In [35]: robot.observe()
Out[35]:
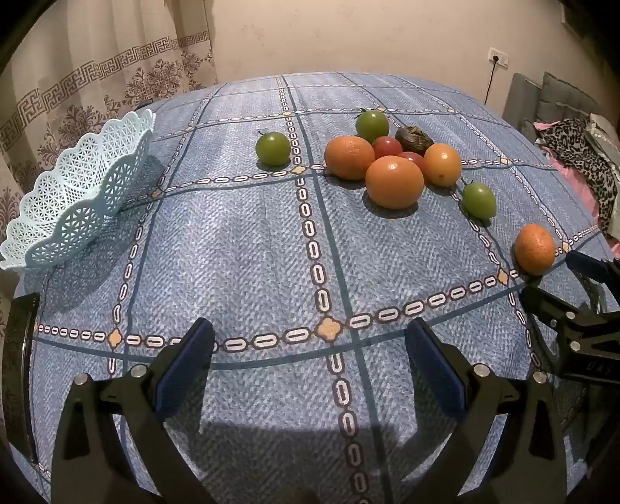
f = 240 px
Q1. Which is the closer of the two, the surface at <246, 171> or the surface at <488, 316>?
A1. The surface at <488, 316>

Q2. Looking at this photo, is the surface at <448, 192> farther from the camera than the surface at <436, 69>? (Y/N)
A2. N

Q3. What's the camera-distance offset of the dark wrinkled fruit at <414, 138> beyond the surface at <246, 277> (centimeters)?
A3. 5.7 centimetres

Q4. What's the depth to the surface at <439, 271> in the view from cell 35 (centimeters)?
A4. 13.0 centimetres

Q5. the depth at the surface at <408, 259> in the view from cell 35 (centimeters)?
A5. 13.5 centimetres

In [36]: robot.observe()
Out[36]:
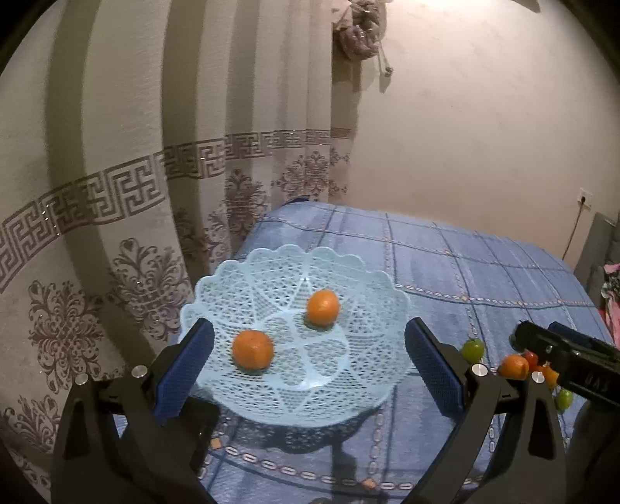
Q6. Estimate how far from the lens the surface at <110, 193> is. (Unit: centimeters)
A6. 15.2 centimetres

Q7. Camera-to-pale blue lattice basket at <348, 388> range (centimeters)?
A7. 18.4 centimetres

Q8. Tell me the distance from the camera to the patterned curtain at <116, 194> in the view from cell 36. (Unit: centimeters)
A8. 15.6 centimetres

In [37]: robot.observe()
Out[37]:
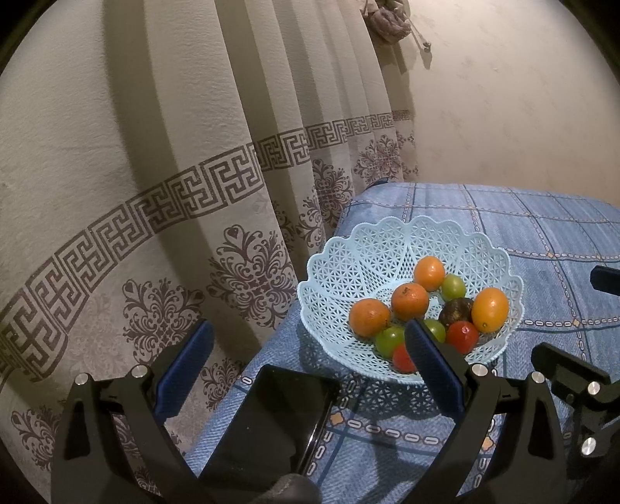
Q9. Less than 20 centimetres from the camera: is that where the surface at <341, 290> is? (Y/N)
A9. N

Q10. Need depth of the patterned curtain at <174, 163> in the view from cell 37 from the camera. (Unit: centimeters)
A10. 19.2 centimetres

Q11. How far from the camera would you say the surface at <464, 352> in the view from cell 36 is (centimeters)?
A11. 20.9 centimetres

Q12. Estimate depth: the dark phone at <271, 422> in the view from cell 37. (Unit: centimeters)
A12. 15.9 centimetres

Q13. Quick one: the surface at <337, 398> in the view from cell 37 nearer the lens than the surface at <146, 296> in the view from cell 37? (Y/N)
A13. Y

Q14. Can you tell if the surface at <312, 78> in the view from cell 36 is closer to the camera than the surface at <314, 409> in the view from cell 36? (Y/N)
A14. N

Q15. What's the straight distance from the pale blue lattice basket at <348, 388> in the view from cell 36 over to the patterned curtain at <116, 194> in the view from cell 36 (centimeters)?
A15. 26.8 centimetres

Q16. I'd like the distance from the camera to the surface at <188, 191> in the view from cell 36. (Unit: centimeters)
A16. 28.5 centimetres

